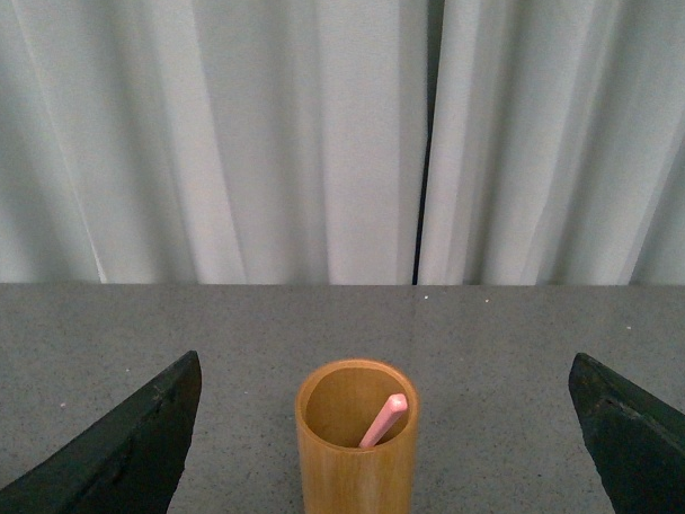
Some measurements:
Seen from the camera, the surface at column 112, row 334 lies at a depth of 558 mm.
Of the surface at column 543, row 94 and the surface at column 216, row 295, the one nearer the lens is the surface at column 543, row 94.
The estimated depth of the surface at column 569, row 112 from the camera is 520 mm.
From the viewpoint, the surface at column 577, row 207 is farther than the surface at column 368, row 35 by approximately 156 mm.
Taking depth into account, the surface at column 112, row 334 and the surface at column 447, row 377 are 412 mm apart.
